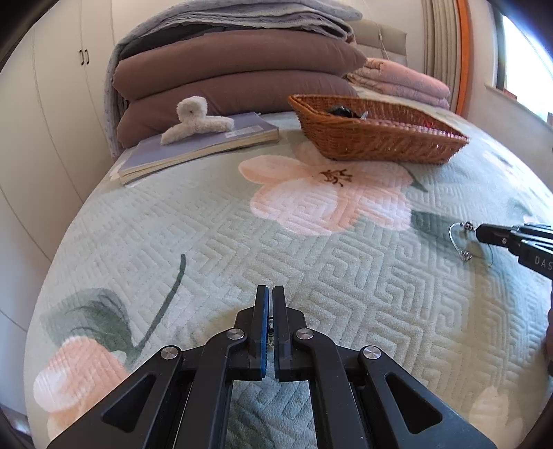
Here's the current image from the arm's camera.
Relative to the camera, the bed at pixel (x=346, y=276) sits at a depth of 0.138m.
The z-distance from the camera to the surface at (x=228, y=96) is 0.382m.
The Euclidean distance from the surface at (x=285, y=155) to the bed at pixel (x=346, y=276) measures 0.194m.
The additional distance from the camera to the surface at (x=229, y=80), beyond the surface at (x=289, y=415), is 0.289m.
Of the surface at (x=336, y=100) and the surface at (x=369, y=151), the more remote from the camera is the surface at (x=336, y=100).
